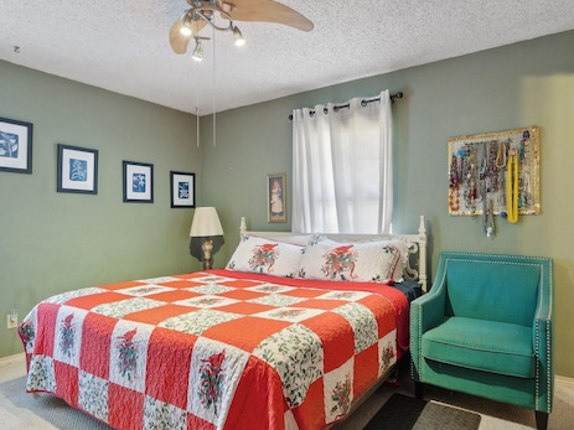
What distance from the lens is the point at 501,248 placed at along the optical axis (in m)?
2.77

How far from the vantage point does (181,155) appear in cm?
451

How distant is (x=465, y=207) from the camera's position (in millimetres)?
2910

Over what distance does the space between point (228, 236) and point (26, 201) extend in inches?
79.8

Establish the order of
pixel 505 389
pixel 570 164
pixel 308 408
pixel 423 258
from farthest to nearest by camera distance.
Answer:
pixel 423 258 > pixel 570 164 > pixel 505 389 > pixel 308 408

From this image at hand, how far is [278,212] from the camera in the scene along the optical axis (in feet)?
13.4

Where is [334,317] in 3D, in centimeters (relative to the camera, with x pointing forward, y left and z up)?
(191, -24, -53)

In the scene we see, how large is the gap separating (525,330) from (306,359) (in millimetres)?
1567

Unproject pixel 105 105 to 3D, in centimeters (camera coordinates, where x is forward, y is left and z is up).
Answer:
(376, 181, 109)

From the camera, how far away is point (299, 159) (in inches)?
149

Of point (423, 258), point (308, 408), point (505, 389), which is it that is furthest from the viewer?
point (423, 258)

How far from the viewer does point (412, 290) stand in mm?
2761

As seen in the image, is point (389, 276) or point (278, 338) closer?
point (278, 338)

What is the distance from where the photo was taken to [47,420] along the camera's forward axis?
2222 millimetres

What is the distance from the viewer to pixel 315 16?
2.41 meters

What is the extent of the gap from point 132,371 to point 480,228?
2.57 m

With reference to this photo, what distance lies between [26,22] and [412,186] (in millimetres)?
3072

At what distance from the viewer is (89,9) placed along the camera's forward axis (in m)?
2.31

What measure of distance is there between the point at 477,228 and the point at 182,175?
3.26m

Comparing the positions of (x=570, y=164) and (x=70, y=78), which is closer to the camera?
(x=570, y=164)

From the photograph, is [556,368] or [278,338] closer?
[278,338]

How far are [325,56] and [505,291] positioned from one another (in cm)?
224

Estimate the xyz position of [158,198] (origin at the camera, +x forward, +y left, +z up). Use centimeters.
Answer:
(424, 146, 18)
